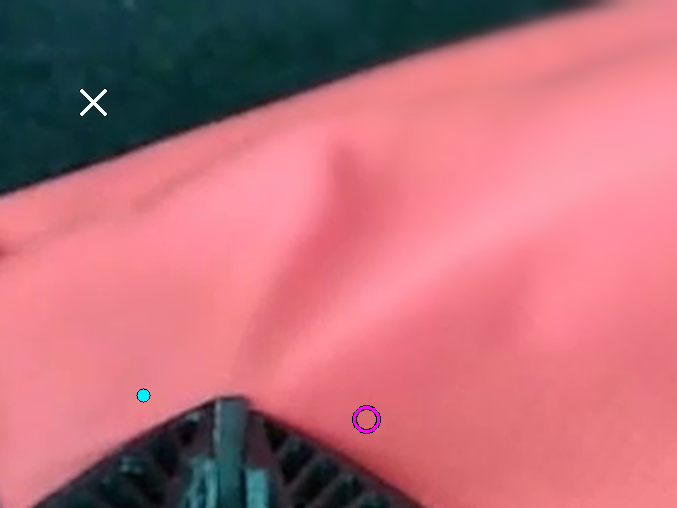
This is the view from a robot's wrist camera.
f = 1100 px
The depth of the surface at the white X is 14.1 cm.
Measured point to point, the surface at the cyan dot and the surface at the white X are 3.8 cm apart.
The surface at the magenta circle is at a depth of 13.6 cm.
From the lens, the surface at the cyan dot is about 13.7 cm away.
